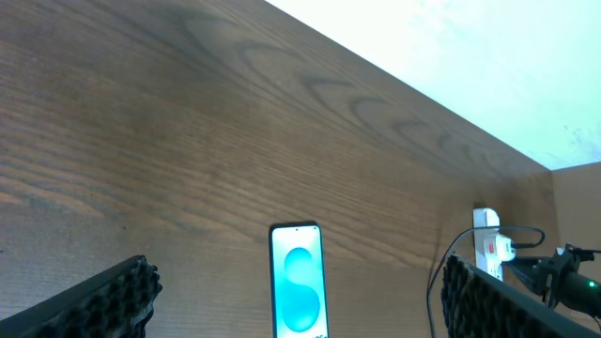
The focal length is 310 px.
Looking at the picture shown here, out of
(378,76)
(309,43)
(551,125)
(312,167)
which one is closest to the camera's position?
(312,167)

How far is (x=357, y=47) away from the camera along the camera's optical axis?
527 millimetres

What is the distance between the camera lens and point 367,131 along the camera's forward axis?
0.518m

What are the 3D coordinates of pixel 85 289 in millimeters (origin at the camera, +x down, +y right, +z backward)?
(28, -50, -70)

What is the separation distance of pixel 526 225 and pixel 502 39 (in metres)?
0.517

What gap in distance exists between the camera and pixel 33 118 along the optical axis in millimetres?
280

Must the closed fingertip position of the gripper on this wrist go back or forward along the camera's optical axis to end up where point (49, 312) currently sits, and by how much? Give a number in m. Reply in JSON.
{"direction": "back", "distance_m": 0.035}

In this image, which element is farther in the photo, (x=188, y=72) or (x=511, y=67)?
(x=511, y=67)

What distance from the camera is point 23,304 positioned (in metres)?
0.252

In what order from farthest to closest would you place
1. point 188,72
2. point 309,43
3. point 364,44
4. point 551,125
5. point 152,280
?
point 551,125, point 364,44, point 309,43, point 188,72, point 152,280

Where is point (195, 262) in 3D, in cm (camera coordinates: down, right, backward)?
(10.1, -11.7, -33.1)

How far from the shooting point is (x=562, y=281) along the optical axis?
0.527m

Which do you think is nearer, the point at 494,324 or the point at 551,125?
the point at 494,324

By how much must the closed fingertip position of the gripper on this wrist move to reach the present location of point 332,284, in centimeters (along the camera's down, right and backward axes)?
(12.4, 4.2, -32.5)

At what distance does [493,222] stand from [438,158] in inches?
7.08

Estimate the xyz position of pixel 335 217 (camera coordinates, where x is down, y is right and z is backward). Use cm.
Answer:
(7.0, 4.8, -44.5)

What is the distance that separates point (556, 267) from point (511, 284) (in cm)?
16.4

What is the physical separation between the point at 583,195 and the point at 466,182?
469 millimetres

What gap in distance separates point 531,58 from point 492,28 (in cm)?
11.3

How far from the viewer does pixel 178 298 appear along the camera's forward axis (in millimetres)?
315

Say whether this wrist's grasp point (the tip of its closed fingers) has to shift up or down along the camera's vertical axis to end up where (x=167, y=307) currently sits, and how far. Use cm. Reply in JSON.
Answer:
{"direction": "down", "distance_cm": 10.7}

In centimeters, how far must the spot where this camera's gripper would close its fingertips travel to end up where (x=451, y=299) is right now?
4.9

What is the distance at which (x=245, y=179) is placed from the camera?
382mm

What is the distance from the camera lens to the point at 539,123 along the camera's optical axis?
0.692m

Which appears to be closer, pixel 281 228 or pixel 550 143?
pixel 281 228

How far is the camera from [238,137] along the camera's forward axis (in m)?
0.387

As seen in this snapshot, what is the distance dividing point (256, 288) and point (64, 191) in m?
0.222
